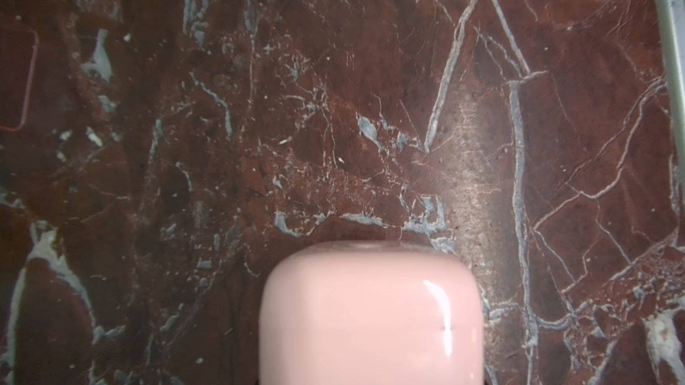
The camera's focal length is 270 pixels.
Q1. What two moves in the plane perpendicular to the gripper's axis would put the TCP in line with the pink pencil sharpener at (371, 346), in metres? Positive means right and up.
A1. 0.000, 0.037

